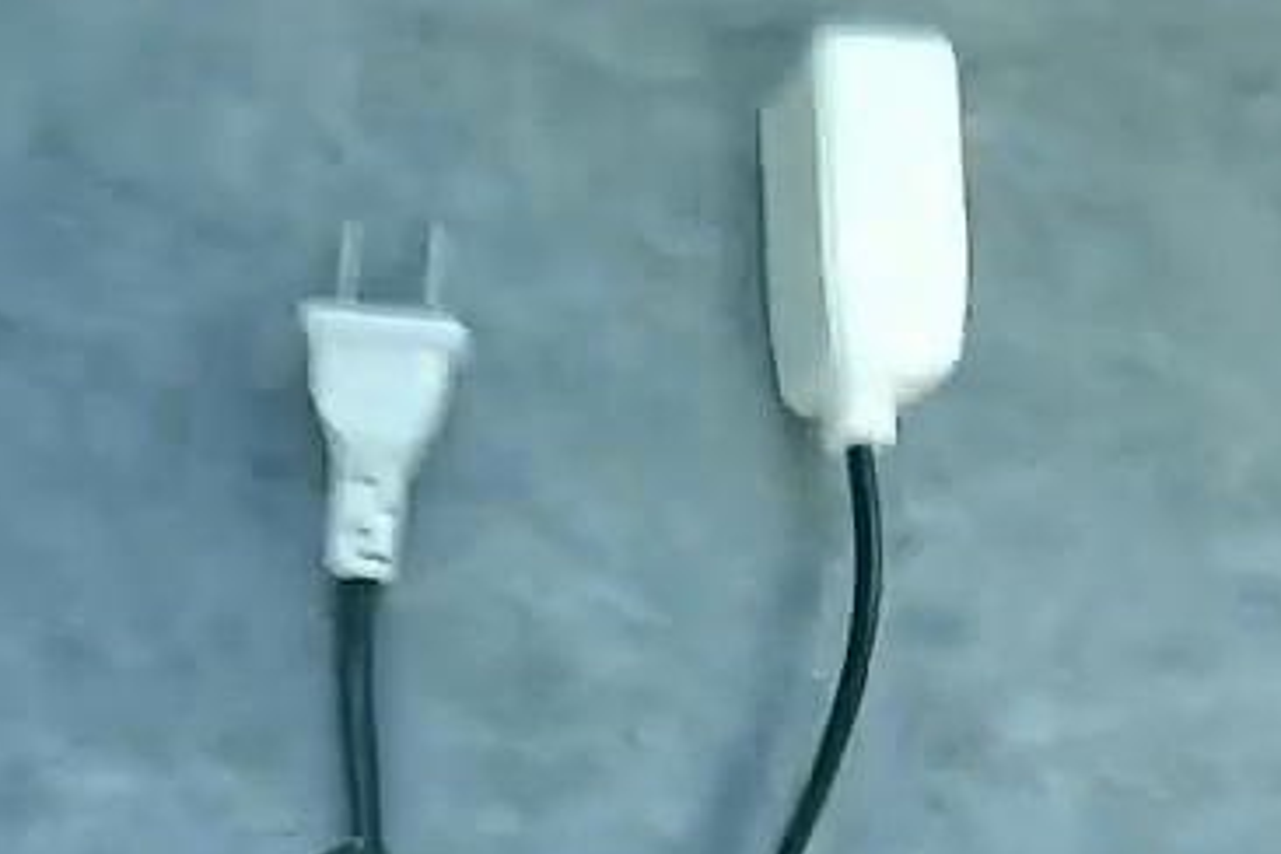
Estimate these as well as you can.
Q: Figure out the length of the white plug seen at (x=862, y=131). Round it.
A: 6 centimetres
